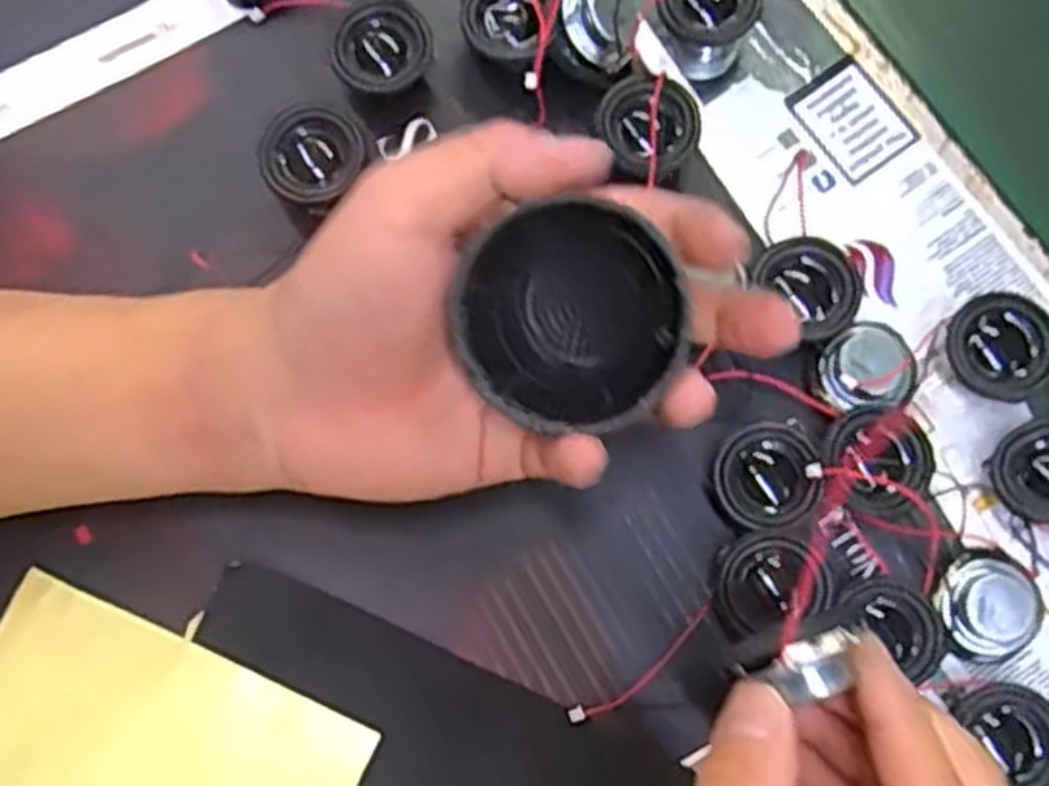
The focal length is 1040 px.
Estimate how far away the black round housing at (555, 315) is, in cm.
27.9
